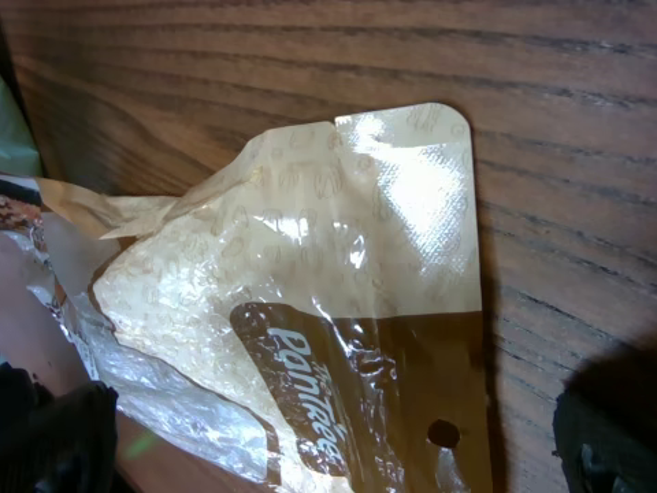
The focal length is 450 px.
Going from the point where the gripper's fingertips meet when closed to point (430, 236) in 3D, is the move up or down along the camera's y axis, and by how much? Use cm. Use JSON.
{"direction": "up", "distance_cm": 3.7}

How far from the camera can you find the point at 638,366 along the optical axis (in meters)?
0.081

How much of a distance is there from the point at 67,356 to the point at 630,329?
0.403 meters

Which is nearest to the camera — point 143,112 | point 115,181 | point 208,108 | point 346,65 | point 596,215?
point 596,215

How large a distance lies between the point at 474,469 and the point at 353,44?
10.7 centimetres

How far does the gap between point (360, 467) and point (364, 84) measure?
0.105 meters

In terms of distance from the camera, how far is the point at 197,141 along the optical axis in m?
0.144

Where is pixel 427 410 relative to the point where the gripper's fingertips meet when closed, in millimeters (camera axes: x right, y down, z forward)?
(21, 7, 16)

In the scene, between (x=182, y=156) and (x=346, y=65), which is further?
(x=182, y=156)

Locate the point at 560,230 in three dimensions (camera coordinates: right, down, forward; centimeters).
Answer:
(4.4, -0.3, 8.2)

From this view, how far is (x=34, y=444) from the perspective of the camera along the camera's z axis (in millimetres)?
72

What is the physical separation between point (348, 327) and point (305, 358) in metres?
0.018

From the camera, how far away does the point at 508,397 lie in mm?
103

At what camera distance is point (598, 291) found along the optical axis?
81 mm

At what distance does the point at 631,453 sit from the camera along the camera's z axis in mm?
69

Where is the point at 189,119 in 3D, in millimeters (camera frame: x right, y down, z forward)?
(-44, -40, 143)

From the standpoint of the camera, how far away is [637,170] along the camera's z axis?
70mm

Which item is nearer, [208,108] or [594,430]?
[594,430]

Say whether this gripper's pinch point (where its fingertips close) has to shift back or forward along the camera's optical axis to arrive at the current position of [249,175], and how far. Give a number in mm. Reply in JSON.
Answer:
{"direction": "forward", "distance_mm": 18}

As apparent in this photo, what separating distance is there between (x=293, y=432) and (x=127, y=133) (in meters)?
0.124

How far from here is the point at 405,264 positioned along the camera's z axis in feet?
0.330

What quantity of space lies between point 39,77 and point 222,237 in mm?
154

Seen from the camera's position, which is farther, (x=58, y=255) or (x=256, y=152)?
(x=58, y=255)

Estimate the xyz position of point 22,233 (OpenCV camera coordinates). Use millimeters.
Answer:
(-126, -5, 187)

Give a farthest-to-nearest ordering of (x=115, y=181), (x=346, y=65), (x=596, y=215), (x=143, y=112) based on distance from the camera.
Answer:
(x=115, y=181) → (x=143, y=112) → (x=346, y=65) → (x=596, y=215)

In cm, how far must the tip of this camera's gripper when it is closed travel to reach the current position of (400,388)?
2.2

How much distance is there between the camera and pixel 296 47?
105 mm
